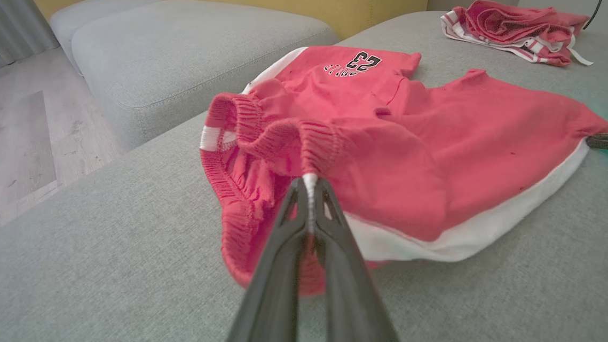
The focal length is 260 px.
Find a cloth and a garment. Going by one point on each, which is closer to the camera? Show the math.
Cloth: at (533, 32), depth ≈ 30.9 cm
Garment: at (486, 165), depth ≈ 18.7 cm
Depths: 18.7 < 30.9
Closer: garment
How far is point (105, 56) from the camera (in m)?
0.661
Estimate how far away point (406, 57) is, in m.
0.305
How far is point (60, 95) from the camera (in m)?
1.455
